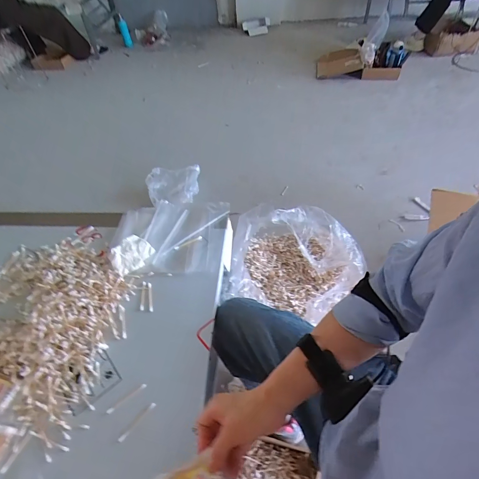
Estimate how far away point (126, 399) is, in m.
0.54
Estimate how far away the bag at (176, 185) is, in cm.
154.5
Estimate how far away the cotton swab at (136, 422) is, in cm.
51.5
